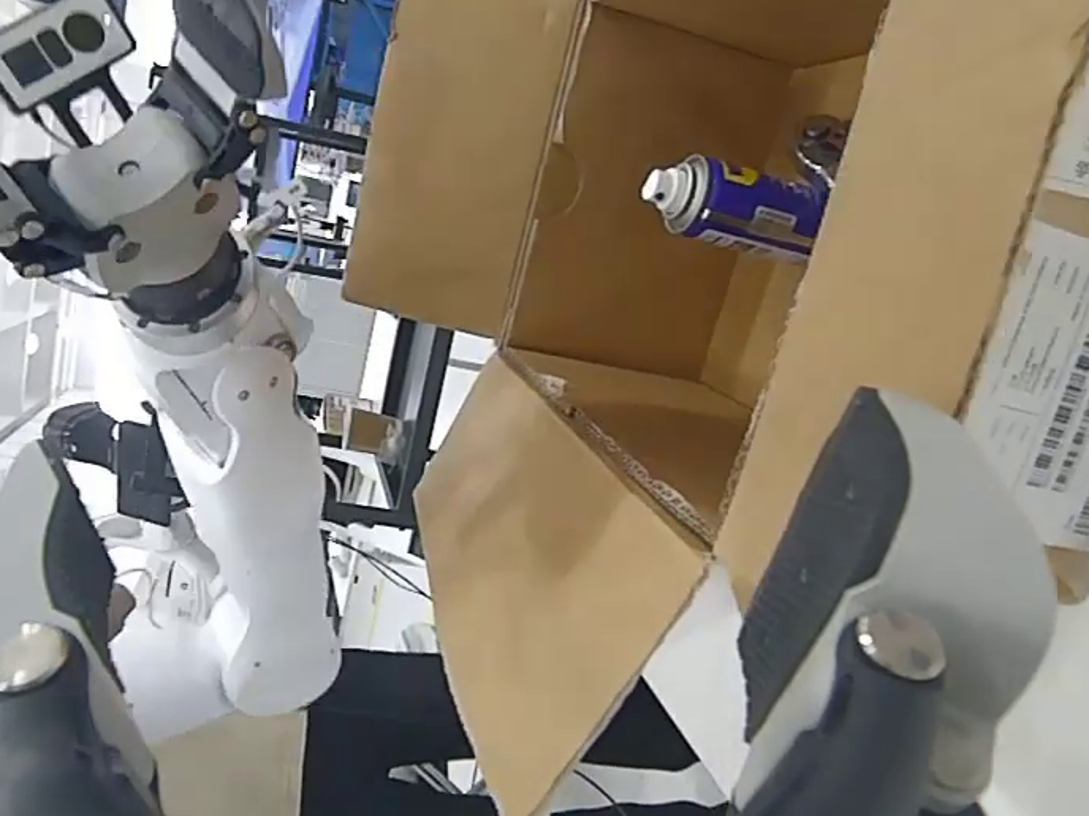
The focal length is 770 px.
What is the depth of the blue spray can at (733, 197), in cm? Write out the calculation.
Actual size ~ 4.0 cm
Edge pixels: (724, 243), (740, 167)
Apparent size = sqrt((740 - 724)**2 + (243 - 167)**2) = 78 px
Distance from the camera = focal length * actual size / apparent size = 770 * 4.0 / 78 = 39.5 cm
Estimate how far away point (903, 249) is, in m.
0.190
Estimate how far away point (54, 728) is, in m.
0.071
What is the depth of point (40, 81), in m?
0.339
